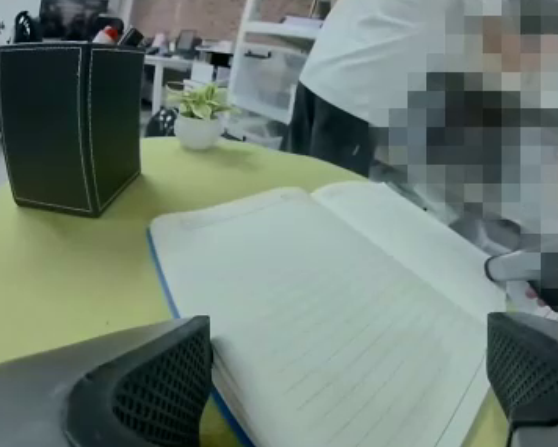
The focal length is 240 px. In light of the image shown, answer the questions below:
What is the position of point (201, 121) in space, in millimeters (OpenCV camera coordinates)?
(-103, -126, 295)

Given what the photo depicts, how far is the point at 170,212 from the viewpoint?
20.1 centimetres

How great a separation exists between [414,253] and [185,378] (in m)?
0.190

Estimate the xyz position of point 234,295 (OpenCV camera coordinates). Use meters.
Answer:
(-0.026, 0.040, 0.135)

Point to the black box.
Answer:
(71, 124)

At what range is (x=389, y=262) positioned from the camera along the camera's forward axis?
17.2cm

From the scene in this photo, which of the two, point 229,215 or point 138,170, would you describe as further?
point 138,170

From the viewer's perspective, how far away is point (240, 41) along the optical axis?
1.186 m

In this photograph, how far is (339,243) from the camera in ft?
0.609

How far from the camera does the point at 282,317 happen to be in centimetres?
12.7

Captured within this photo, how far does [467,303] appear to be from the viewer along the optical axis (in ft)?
0.453

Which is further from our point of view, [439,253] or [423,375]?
[439,253]

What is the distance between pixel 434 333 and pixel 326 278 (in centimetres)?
7.8

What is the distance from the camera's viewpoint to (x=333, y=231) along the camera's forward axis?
7.80 inches

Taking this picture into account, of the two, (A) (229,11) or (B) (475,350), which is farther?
(A) (229,11)

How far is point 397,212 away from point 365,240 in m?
0.091

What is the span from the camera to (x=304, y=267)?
160mm

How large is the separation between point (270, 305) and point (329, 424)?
6.7 cm
